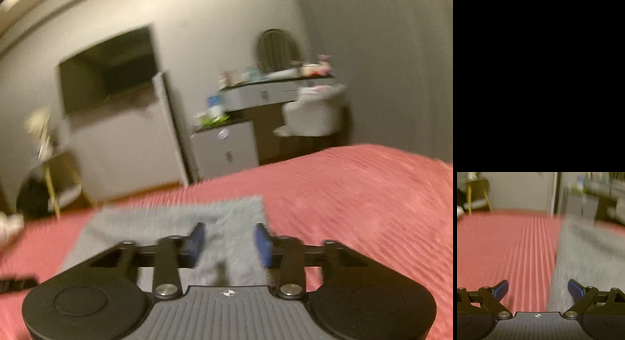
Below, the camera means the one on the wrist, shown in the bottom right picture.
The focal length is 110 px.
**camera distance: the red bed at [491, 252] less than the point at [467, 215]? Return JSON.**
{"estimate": true}

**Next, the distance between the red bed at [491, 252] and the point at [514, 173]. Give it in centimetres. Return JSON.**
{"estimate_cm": 162.5}

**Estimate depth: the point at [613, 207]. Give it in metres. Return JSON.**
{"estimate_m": 1.207}

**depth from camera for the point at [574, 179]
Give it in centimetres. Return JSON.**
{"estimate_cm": 130.3}

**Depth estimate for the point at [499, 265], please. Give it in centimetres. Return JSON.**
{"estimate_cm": 24.2}

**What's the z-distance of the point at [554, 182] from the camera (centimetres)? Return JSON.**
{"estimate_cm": 122.8}

